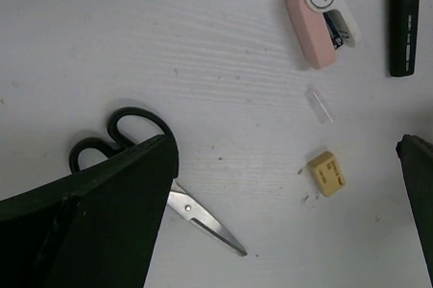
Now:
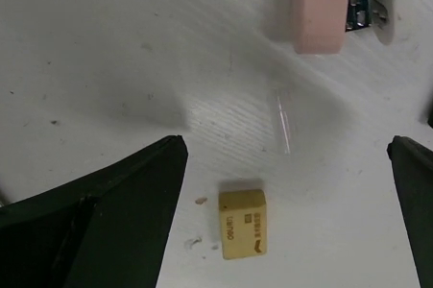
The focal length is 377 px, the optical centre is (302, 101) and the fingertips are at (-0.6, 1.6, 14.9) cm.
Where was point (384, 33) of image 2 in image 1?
[350, 42]
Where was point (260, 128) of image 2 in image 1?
[313, 116]
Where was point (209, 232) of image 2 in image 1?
[311, 188]
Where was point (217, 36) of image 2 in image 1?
[277, 81]
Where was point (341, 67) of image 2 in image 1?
[337, 68]
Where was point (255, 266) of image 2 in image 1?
[344, 194]
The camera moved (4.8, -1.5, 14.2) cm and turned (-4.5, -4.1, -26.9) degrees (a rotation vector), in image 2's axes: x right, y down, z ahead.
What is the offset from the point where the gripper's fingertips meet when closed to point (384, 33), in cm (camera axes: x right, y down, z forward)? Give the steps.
In image 1: (350, 42)
Lens distortion: small
Corrected for the turn = (350, 42) rotated by (4.5, 4.1, 26.9) degrees = (407, 47)
Shift in x = 407 - 384 = 23 px
Pixels from centre = 407 - 302 = 105 px
Depth = (focal length * move right - pixels from centre * move ahead) / shift = (377 * 4.8 - 105 * 14.2) / 23 = (1809.6 - 1491) / 23 = 318.6 / 23 = 13.9 cm
Right of the camera = (x - centre x) * depth / focal length = (384 - 302) * 13.9 / 377 = 3.0 cm
Down from the camera = (y - centre y) * depth / focal length = (33 - 101) * 13.9 / 377 = -2.5 cm
From the fingertips = (right, down, depth) - fingertips = (3.0, -2.5, 13.9) - (-0.6, 1.6, 14.9) = (3.6, -4.1, -1.0) cm
Is that point where the fingertips would close? no
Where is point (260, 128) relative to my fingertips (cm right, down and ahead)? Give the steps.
In image 1: (313, 116)
Lens distortion: small
Corrected for the turn = (313, 116) rotated by (4.5, 4.1, 26.9) degrees = (338, 97)
Shift in x = 338 - 260 = 78 px
Pixels from centre = 338 - 302 = 36 px
Depth = (focal length * move right - pixels from centre * move ahead) / shift = (377 * 4.8 - 36 * 14.2) / 78 = (1809.6 - 511.2) / 78 = 1298.4 / 78 = 16.6 cm
Right of the camera = (x - centre x) * depth / focal length = (260 - 302) * 16.6 / 377 = -1.8 cm
Down from the camera = (y - centre y) * depth / focal length = (128 - 101) * 16.6 / 377 = 1.2 cm
From the fingertips = (right, down, depth) - fingertips = (-1.8, 1.2, 16.6) - (-0.6, 1.6, 14.9) = (-1.2, -0.4, 1.7) cm
Is that point where the fingertips would close? maybe
